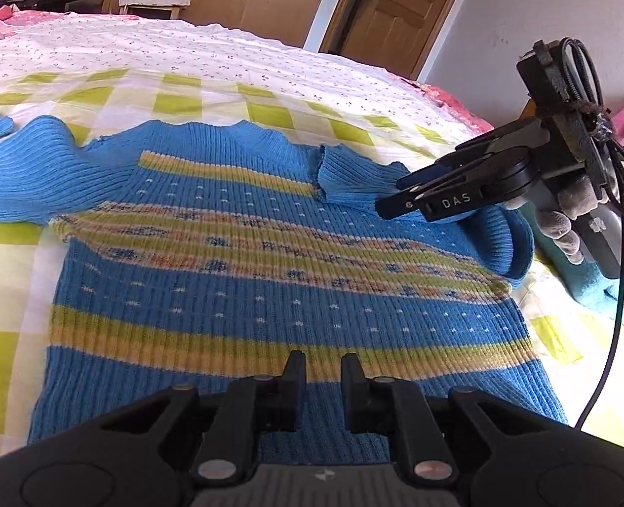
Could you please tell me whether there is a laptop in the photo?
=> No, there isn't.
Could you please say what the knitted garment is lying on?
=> A bed.
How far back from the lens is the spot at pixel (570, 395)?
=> 24.7 cm.
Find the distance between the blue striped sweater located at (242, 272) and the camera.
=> 21.7 cm.
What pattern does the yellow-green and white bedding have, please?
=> A checked pattern.
